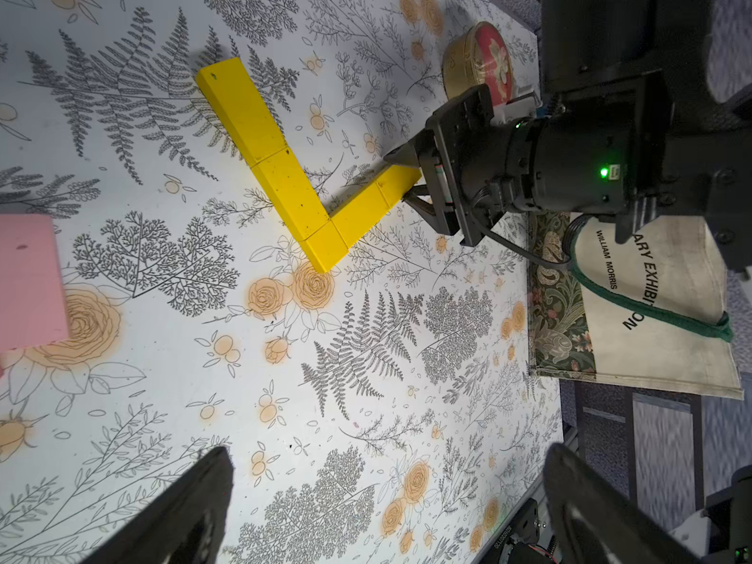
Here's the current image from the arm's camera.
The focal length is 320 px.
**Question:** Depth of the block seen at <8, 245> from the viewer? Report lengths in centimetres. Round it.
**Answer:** Roughly 15 centimetres.

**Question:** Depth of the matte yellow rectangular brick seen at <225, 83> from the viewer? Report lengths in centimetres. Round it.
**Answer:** Roughly 21 centimetres.

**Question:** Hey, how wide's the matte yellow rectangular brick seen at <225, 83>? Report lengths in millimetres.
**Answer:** Roughly 31 millimetres.

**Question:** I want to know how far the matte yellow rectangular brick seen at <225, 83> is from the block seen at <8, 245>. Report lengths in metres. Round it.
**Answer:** Roughly 0.14 metres.

